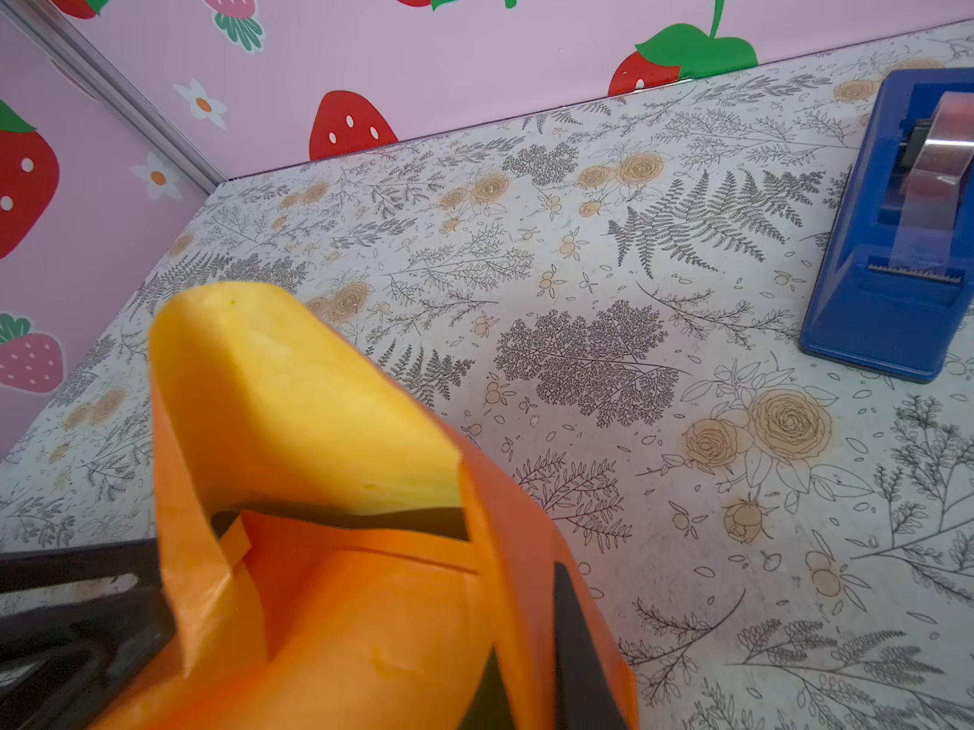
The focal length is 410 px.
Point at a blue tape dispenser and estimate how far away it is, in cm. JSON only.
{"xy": [901, 269], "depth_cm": 17.6}
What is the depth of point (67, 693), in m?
0.102
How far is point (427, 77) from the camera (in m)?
0.487
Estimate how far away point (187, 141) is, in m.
0.618
